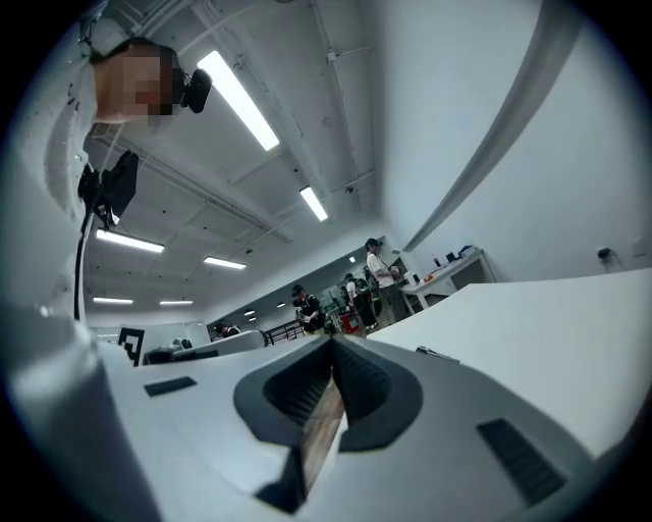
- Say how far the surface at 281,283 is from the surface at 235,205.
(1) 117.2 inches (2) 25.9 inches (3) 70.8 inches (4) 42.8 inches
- 1
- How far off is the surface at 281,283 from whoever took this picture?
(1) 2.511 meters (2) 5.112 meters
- 2
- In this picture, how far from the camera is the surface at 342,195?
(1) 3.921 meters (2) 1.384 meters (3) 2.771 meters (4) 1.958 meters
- 1
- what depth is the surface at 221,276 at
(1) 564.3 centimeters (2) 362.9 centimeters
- 1
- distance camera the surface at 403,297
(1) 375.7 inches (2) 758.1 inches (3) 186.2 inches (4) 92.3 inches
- 4
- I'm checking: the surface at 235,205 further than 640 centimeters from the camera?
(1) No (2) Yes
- 1
